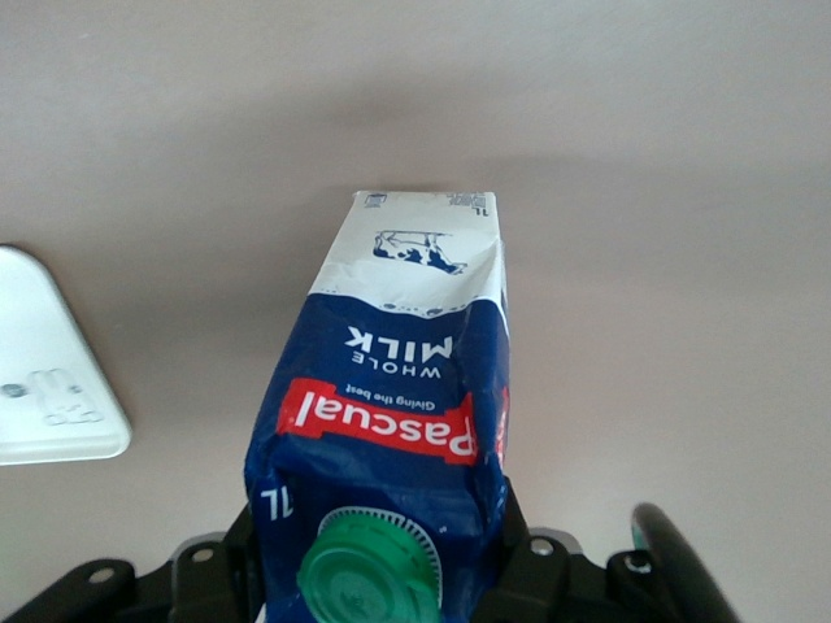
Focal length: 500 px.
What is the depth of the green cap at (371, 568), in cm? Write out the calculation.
True size ≈ 3.0 cm
Opposite edges: (300, 568), (433, 568)
Apparent size = 433 − 300 = 133 px
Depth = focal length × true size ÷ apparent size = 500 × 3.0 ÷ 133 = 11.3 cm
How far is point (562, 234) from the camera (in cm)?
35.5
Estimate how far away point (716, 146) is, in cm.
31.8
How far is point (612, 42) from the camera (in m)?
0.30
